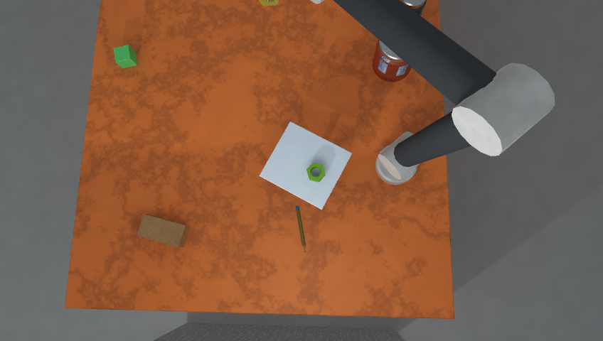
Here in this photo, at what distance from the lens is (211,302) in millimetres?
856

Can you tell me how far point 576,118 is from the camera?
5.633 feet

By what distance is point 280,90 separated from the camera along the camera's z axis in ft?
3.060

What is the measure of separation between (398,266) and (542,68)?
1.397 m

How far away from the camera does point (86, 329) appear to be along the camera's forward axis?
5.537 ft

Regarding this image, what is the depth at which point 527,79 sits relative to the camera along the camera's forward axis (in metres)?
0.384

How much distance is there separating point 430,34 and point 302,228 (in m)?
0.519

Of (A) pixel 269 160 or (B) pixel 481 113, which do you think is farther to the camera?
(A) pixel 269 160

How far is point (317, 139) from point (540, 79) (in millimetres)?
462

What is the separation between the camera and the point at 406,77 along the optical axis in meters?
0.919

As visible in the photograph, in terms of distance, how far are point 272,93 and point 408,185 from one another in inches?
14.27

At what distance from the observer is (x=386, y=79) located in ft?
2.977

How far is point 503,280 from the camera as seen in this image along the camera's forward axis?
1618 millimetres

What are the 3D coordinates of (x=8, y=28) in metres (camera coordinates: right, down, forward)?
(-1.403, -0.684, 1.973)

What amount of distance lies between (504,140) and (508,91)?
45 millimetres

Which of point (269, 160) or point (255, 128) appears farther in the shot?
point (255, 128)

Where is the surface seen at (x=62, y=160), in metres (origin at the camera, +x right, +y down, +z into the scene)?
(-1.061, -0.046, 1.831)

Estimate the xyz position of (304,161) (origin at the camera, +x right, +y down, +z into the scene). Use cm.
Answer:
(0.6, -1.7, 79.7)

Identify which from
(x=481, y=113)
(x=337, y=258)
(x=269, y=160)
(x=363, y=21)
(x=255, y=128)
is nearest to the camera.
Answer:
(x=481, y=113)

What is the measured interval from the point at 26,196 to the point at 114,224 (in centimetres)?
121.2

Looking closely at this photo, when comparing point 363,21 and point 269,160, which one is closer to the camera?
point 363,21

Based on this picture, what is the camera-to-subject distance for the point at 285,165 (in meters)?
0.798

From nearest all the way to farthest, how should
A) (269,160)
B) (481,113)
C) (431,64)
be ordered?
(481,113) < (431,64) < (269,160)
